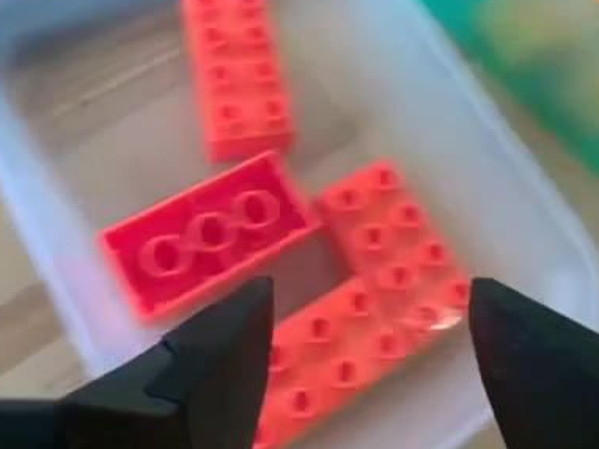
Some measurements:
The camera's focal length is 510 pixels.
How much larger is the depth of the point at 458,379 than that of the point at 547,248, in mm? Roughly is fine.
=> 40mm
